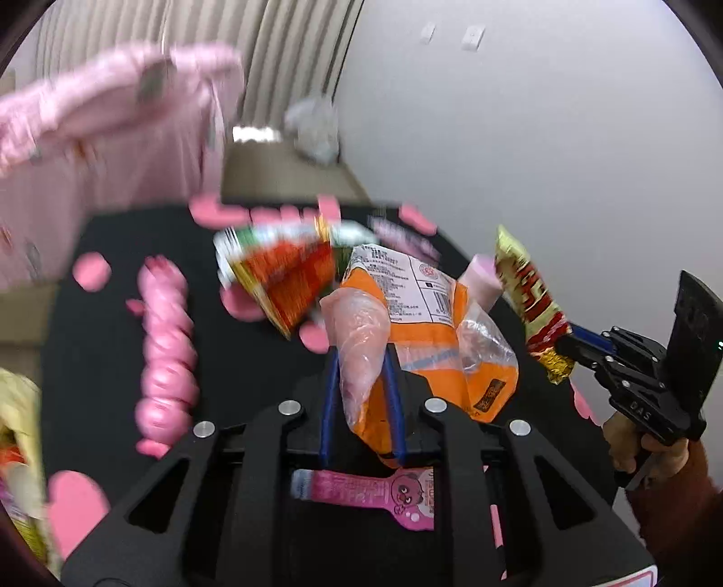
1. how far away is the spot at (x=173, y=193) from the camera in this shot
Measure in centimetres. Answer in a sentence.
Along the camera's viewing axis, the spot at (x=173, y=193) is 35cm out.
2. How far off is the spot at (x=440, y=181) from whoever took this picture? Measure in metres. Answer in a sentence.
Relative to the camera, the spot at (x=440, y=181) sits at a depth of 0.89m.
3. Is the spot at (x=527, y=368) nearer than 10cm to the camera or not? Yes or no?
No
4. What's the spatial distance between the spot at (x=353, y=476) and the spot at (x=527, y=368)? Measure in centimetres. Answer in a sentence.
A straight line from the spot at (x=353, y=476) to the spot at (x=527, y=368) would be 25cm long.
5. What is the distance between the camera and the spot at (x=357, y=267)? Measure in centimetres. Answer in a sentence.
In camera coordinates, the spot at (x=357, y=267) has a depth of 16cm.
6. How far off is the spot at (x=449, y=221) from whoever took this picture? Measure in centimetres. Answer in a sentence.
Seen from the camera, the spot at (x=449, y=221) lies at a depth of 87cm.
